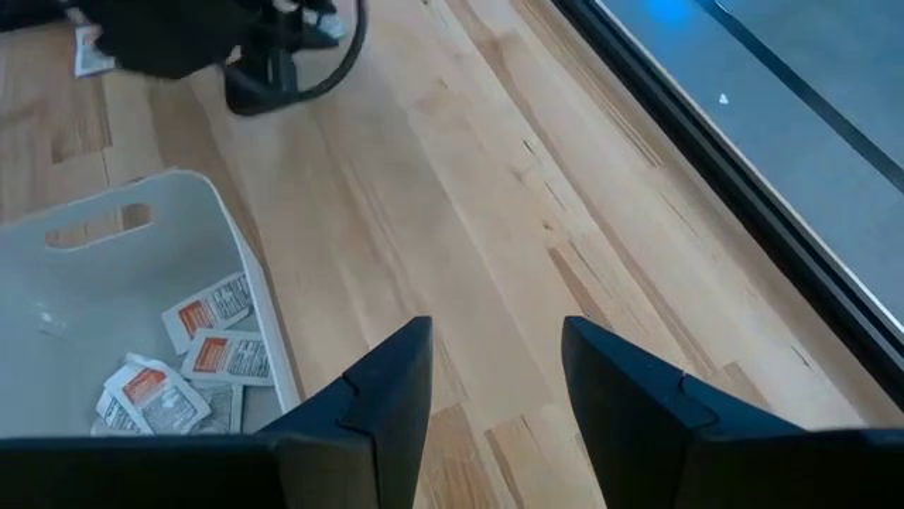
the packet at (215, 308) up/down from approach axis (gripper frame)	down 7.9 centimeters
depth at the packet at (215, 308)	29.0 centimeters
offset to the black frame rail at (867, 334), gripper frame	right 23.6 centimeters / down 8.7 centimeters / forward 14.5 centimeters
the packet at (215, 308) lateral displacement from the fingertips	left 16.8 centimeters
